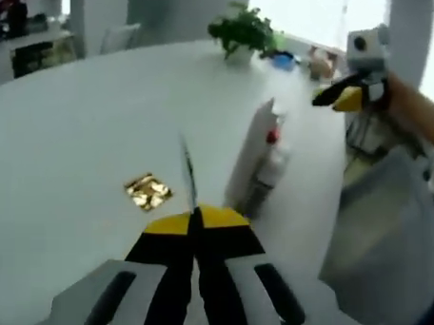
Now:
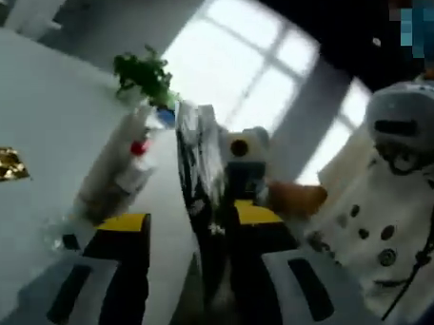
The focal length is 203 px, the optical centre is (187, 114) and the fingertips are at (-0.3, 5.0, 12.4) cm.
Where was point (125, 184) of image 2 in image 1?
[266, 178]
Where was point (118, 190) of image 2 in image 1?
[261, 185]
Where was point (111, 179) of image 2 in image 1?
[253, 175]
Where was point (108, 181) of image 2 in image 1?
[250, 178]
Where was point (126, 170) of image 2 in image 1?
[265, 164]
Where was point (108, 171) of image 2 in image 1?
[249, 171]
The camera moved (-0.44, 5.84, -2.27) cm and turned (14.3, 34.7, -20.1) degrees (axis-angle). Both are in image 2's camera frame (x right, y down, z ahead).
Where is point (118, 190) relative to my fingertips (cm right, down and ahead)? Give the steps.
In image 1: (261, 185)
Lens distortion: large, but it mostly cancels out here
With the camera's turn undone = (261, 185) rotated by (-14.3, -34.7, 20.1) degrees = (93, 252)
Parallax in y = 252 - 190 = 62 px
Pixels from centre = 252 - 114 = 138 px
Depth = (focal length * move down - pixels from centre * move ahead) / parallax = (203 * 5.84 - 138 * (-2.27)) / 62 = (1185.52 - (-313.26)) / 62 = 1498.78 / 62 = 24.2 cm
Right of the camera: about -9.0 cm
Down from the camera: about 10.1 cm
Offset = (right, down, depth) - fingertips = (-9.0, 10.1, 24.2) - (-0.3, 5.0, 12.4) = (-8.7, 5.1, 11.8) cm
Between the fingers? no
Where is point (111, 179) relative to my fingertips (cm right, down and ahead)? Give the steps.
In image 1: (253, 175)
Lens distortion: large, but it mostly cancels out here
With the camera's turn undone = (253, 175) rotated by (-14.3, -34.7, 20.1) degrees = (88, 238)
Parallax in y = 238 - 179 = 59 px
Pixels from centre = 238 - 114 = 124 px
Depth = (focal length * move down - pixels from centre * move ahead) / parallax = (203 * 5.84 - 124 * (-2.27)) / 59 = (1185.52 - (-281.48)) / 59 = 1467 / 59 = 24.9 cm
Right of the camera: about -10.1 cm
Down from the camera: about 8.8 cm
Offset = (right, down, depth) - fingertips = (-10.1, 8.8, 24.9) - (-0.3, 5.0, 12.4) = (-9.8, 3.8, 12.5) cm
Between the fingers? no
